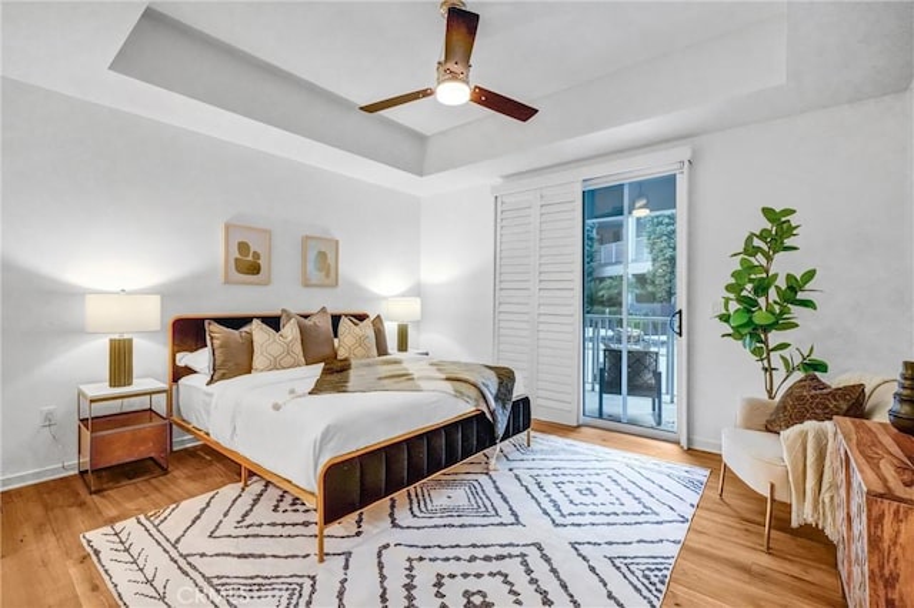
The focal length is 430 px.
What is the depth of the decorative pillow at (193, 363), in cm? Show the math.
Edge pixels: (175, 359), (211, 359)
Real size ≈ 29.5 cm
Size in pixels = 211 − 175 = 36 px
Distance = focal length × real size / size in pixels = 430 × 29.5 / 36 = 352.4 cm
